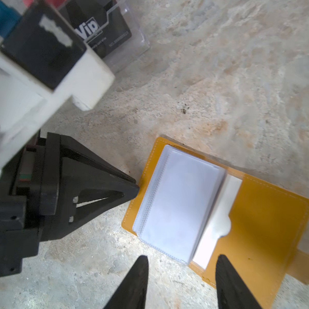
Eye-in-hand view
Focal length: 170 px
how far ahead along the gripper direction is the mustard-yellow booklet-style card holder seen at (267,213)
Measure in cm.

The mustard-yellow booklet-style card holder seen at (267,213) is 5.8 centimetres ahead.

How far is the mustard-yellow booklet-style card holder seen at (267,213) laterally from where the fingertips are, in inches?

Close to 3.2 inches right.

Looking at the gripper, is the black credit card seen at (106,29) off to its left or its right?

Left, that's it.

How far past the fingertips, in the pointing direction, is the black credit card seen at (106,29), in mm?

Still 186 millimetres.

